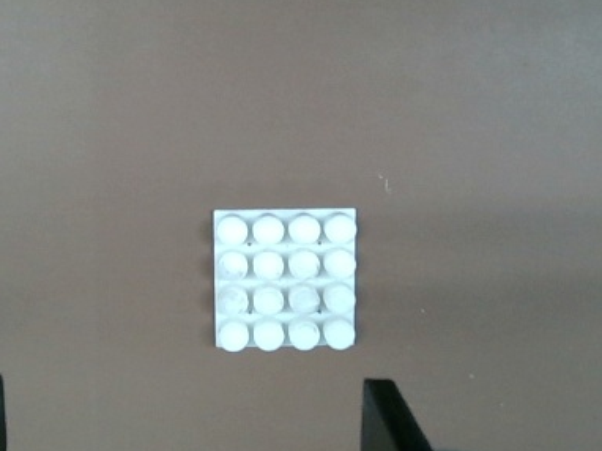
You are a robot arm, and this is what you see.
distance point (426, 303) and point (115, 216)
(Unit: m) -> 0.295m
distance camera point (95, 114)
(Unit: m) -> 0.516m
Can you tell how far point (542, 155) is from the camera? (Unit: m) -> 0.576m
how far away is point (426, 303) from the camera in this shot
(Unit: m) -> 0.586m
For this image, is the camera closer to point (153, 98) or not, when compared with point (574, 333)? -> Yes
Is point (435, 44) in excess of 1m from the lens? -> No
How far back from the lens is point (115, 216)? (Unit: m) -> 0.534m
